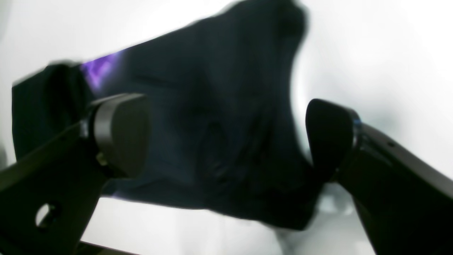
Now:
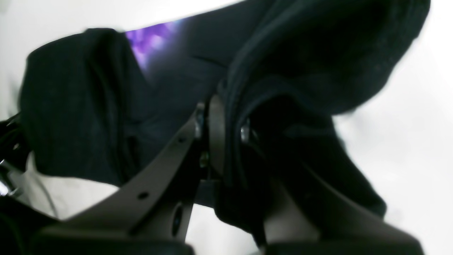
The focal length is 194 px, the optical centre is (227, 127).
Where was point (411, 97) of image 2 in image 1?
[310, 76]
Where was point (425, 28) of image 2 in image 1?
[310, 20]
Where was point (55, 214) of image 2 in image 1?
hidden
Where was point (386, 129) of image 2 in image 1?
[297, 105]
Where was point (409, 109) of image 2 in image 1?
[310, 86]
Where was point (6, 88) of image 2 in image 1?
out of view
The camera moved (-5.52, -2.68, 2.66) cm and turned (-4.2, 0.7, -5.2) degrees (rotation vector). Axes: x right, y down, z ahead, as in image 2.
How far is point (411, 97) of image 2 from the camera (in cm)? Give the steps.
In image 1: (310, 76)
Lens distortion: small
Without the rotation = (310, 76) rotated by (4.2, -0.7, 5.2) degrees = (314, 69)
Shift in x = 314 - 411 = -97 px
Pixels from centre = 314 - 227 = 87 px
Depth = (focal length * move right - pixels from centre * move ahead) / shift = (194 * (-5.52) - 87 * 2.66) / (-97) = (-1070.88 - 231.42) / (-97) = -1302.3 / (-97) = 13.4 cm
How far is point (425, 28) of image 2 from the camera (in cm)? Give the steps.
In image 1: (310, 20)
Lens distortion: too large to triangulate
Estimated depth: about 12.2 cm
